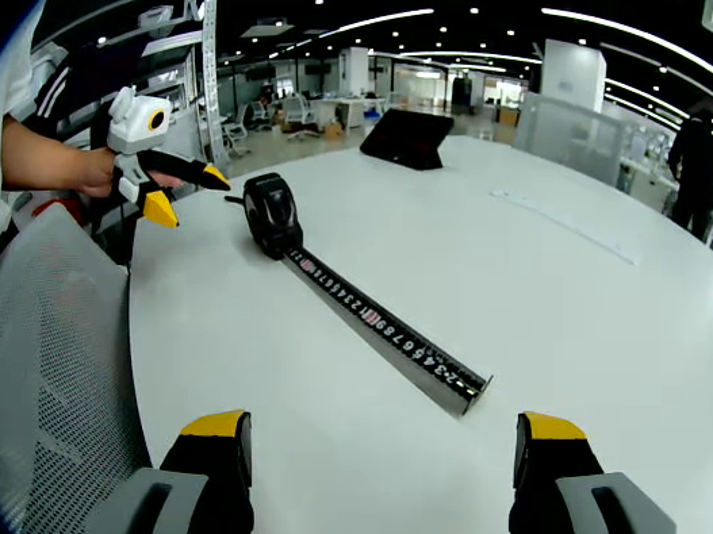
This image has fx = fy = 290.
(1) Range to the point at [279, 231] (feet)? Number only.
Solution: 1.0
(2) How far from the camera would you say the point at [479, 107] is (feet)? Number only.
Solution: 15.9
(3) How far away from the viewer does the point at [349, 445] sit (feet)? Number only.
Solution: 0.5
